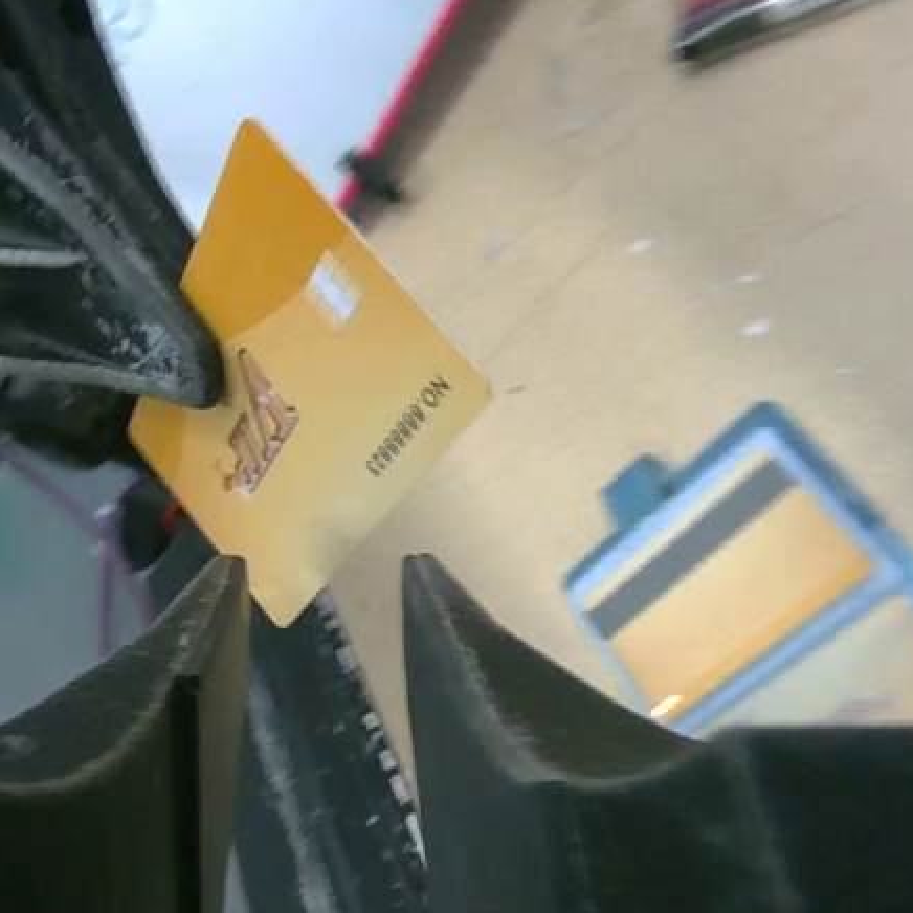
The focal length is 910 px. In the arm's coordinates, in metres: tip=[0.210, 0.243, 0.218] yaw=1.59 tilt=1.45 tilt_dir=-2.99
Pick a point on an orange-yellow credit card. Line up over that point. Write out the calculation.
Orange-yellow credit card: at (287, 465)
Where the gripper would land: (340, 574)
Offset right in the picture: about -0.002 m
Offset up in the picture: about 0.017 m
Picture right, in the arm's axes = (cos(yaw), sin(yaw)) = (cos(1.59), sin(1.59)) = (-0.019, 1.000)
Picture up, in the arm's axes = (-sin(yaw), cos(yaw)) = (-1.000, -0.019)
Move = offset right * picture right + offset up * picture up = -0.002 * (-0.019, 1.000) + 0.017 * (-1.000, -0.019) = (-0.017, -0.002) m
Target = tip + move = (0.210, 0.243) + (-0.017, -0.002) = (0.193, 0.241) m
Length of the move = sqrt((-0.017)^2 + (-0.002)^2) = 0.017 m
Already lined up (within 0.02 m)? 0.017 < 0.02, so yes
